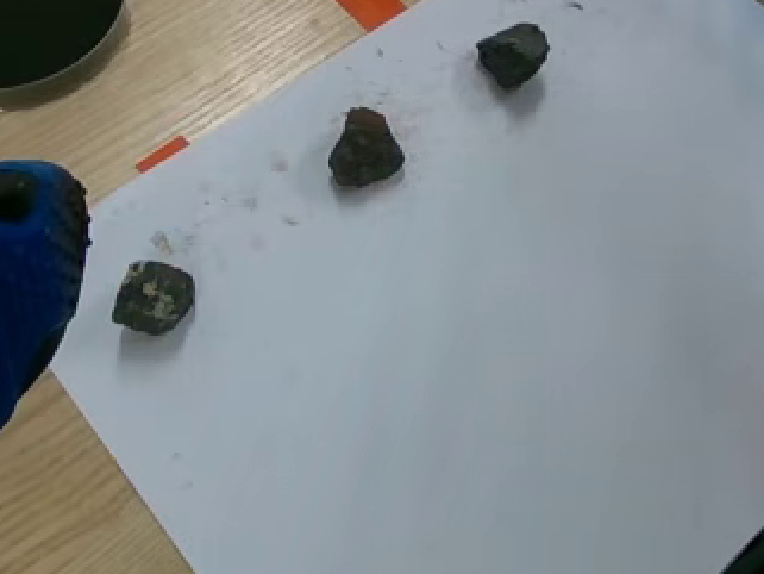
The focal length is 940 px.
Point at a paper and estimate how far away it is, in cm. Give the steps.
Location: (474, 408)
Opposite edges: (352, 47), (723, 566)
Apparent span = √((723 - 352)² + (566 - 47)²) = 638 px
Actual span ≈ 21.1 cm
Depth = focal length × actual span / apparent span = 940 × 21.1 / 638 = 31.1 cm
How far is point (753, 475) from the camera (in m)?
0.283
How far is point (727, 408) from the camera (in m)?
0.293
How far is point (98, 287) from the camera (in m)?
0.298
